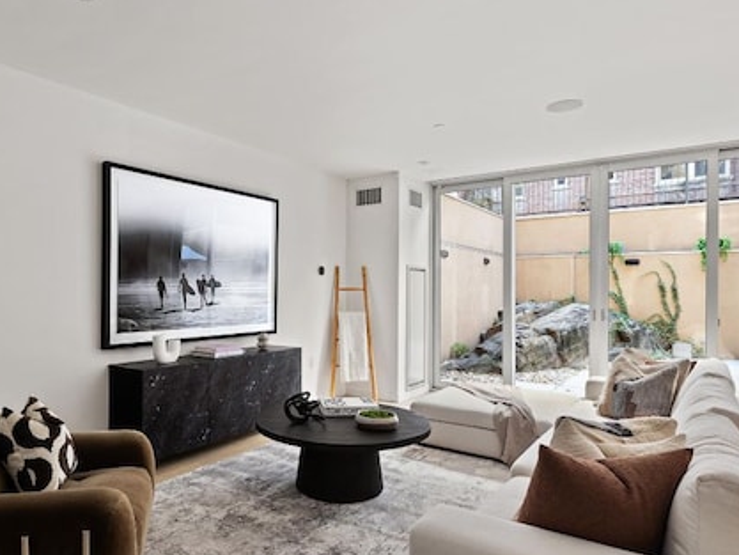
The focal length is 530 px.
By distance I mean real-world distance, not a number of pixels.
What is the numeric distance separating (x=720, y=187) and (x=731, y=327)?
124 cm

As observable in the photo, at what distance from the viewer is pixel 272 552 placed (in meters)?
2.38

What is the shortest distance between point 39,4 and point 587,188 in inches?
195

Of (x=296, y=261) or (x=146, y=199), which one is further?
(x=296, y=261)

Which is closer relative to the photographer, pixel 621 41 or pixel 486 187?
pixel 621 41

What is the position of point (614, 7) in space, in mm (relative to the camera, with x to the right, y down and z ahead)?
(1102, -1232, 2662)

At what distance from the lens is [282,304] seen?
5.18 metres

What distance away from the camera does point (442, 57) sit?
122 inches

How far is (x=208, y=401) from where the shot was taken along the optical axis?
3746mm

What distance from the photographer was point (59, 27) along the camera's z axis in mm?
2531

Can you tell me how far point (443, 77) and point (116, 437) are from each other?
9.12 ft

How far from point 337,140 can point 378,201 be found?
142 centimetres

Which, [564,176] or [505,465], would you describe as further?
[564,176]

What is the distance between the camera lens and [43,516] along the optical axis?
167 cm

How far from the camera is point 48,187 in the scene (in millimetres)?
3144

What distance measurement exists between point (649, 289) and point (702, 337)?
591mm

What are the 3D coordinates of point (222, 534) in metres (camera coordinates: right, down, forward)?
(-0.74, 1.29, 2.52)

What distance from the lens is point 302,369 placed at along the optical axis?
16.6ft

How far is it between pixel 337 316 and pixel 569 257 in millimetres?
2465

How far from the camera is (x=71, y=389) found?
10.6 ft

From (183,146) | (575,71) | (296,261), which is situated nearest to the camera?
(575,71)

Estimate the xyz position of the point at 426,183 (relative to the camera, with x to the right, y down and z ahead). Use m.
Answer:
(0.63, -1.10, 6.44)

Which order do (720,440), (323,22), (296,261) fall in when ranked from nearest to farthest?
(720,440) < (323,22) < (296,261)
